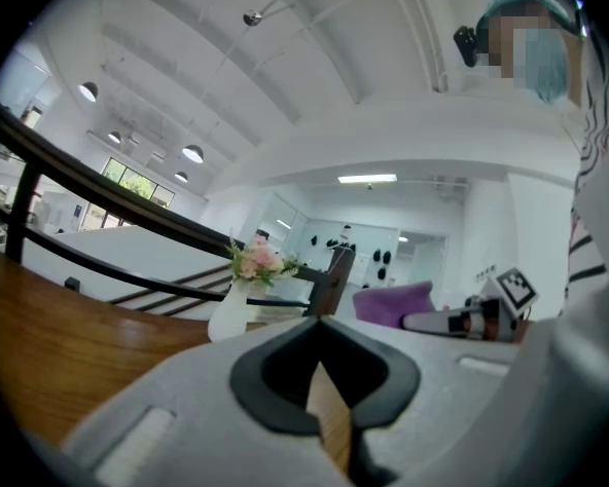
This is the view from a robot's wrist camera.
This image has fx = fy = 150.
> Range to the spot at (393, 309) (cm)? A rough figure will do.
It's about 18 centimetres away.
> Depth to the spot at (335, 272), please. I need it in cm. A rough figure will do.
I'd say 130 centimetres.
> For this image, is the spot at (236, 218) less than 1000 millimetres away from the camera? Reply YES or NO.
NO
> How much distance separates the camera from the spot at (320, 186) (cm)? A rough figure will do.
Looks like 438 centimetres.
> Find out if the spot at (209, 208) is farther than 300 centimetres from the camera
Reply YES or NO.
YES
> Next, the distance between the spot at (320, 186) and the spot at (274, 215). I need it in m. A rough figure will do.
Roughly 1.63 metres in a straight line.
